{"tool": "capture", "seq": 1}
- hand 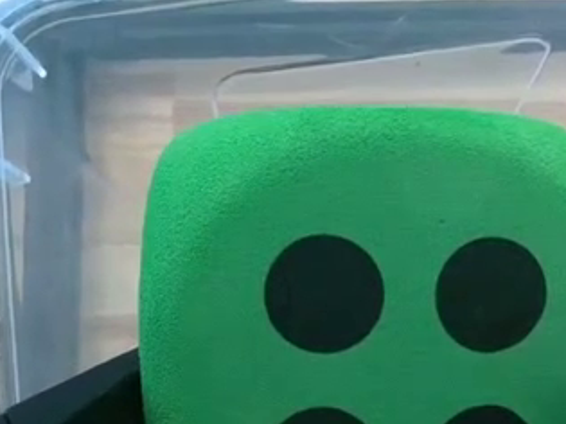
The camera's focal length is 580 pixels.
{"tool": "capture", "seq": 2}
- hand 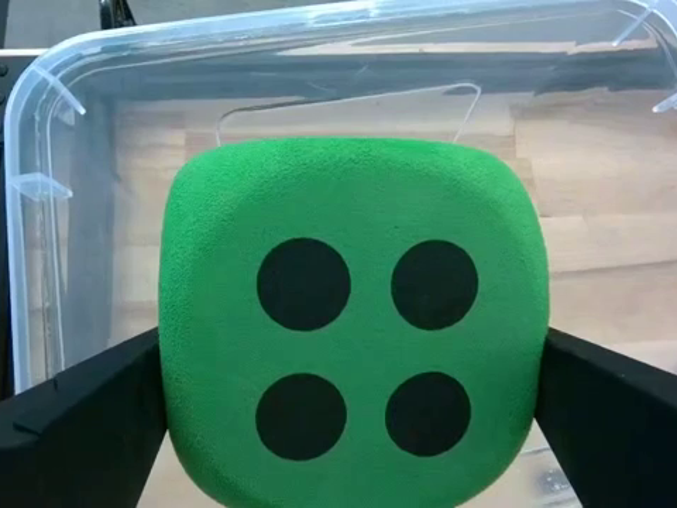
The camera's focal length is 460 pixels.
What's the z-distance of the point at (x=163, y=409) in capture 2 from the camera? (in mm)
90 millimeters

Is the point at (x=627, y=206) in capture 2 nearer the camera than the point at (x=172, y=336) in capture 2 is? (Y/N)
N

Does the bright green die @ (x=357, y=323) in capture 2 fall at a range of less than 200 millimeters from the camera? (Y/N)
Y

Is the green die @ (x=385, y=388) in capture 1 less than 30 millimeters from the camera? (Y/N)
N

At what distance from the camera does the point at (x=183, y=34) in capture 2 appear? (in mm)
161 millimeters

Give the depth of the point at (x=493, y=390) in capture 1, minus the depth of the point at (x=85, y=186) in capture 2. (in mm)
-203 millimeters

